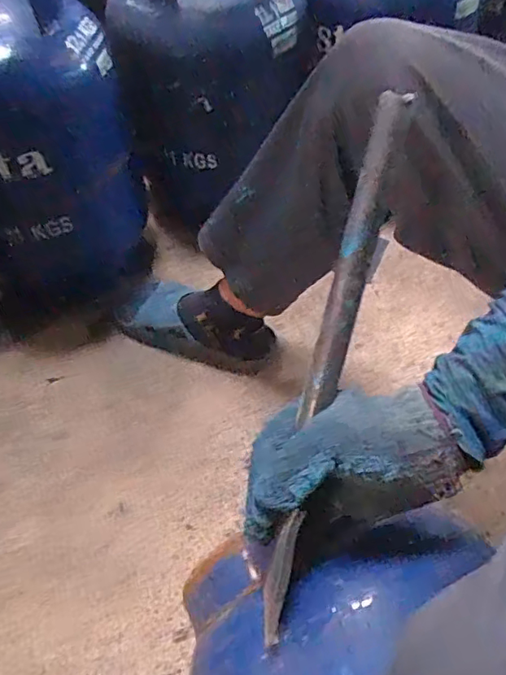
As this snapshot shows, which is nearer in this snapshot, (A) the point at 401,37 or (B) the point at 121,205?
(A) the point at 401,37

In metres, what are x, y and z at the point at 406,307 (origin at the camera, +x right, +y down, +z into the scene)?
(0.258, -0.051, 0.879)

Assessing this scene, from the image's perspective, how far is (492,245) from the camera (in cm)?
44.9

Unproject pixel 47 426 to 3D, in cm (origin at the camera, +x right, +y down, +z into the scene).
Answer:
(-30.0, 13.0, 76.5)

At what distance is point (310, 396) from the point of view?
33.1cm

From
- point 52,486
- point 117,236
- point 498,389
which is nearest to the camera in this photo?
point 498,389

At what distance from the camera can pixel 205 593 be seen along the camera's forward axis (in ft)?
1.40

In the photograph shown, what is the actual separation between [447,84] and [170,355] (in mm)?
550

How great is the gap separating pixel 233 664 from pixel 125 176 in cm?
68.2

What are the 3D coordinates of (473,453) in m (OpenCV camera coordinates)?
(0.136, 0.071, 0.322)

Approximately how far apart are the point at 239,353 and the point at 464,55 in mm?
484

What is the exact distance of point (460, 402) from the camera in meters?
0.32

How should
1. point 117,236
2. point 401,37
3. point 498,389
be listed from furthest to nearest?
point 117,236
point 401,37
point 498,389

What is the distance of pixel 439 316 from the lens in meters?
0.87

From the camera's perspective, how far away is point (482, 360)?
0.32 m

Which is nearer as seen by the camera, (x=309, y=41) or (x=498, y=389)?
(x=498, y=389)

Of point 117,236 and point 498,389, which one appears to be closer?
point 498,389

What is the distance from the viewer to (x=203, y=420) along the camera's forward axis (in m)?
0.75

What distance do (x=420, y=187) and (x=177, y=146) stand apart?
1.571ft

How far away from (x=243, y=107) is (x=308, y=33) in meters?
0.14

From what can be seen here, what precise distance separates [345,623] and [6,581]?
1.542 feet

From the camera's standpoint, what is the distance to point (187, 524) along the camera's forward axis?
674 millimetres

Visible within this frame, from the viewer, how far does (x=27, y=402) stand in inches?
30.94
